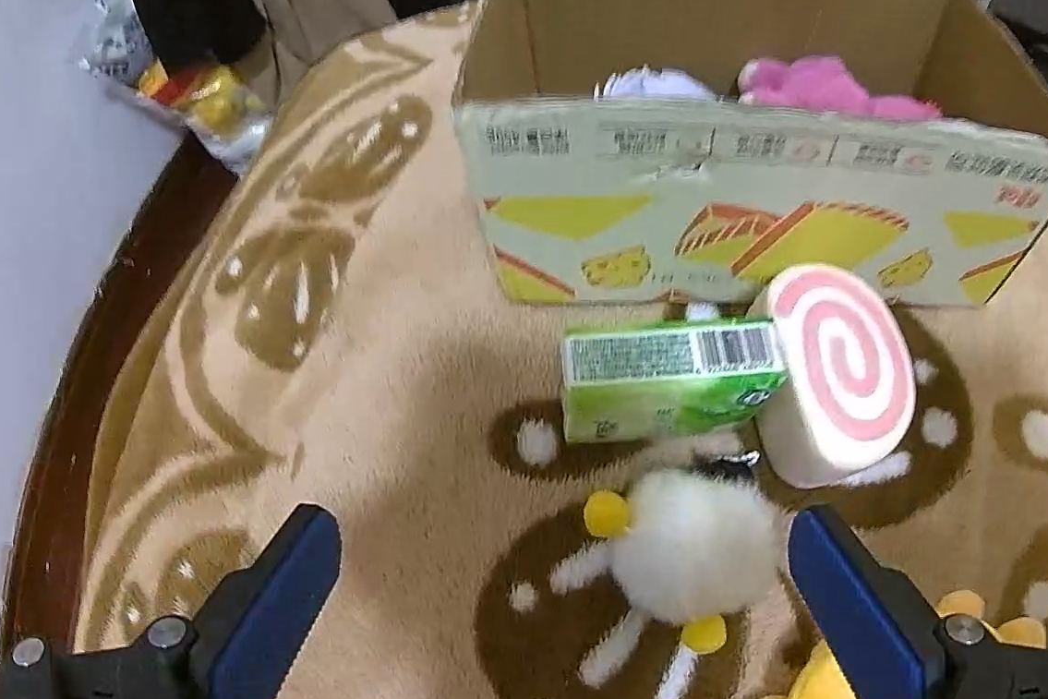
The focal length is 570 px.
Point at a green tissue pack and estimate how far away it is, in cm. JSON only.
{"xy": [666, 377], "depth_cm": 18.2}
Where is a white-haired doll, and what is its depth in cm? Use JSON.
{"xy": [648, 81], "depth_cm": 24.2}
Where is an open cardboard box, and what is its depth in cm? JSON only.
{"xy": [768, 191], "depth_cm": 18.0}
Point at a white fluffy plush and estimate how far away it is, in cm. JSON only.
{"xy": [688, 557], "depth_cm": 17.2}
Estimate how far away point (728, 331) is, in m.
0.189
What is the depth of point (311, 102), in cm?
39.2
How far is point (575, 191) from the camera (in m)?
0.188
